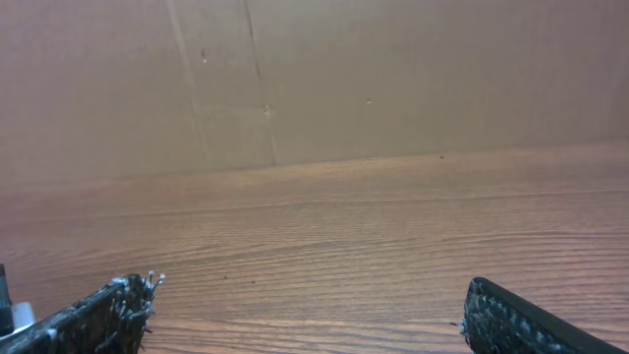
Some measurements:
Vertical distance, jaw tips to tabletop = 18.3 cm
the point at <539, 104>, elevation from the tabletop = 7.4 cm
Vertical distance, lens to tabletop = 25.5 cm
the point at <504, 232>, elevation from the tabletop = 0.0 cm
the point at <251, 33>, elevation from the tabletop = 25.1 cm
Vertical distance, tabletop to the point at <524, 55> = 15.8 cm
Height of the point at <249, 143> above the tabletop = 5.1 cm
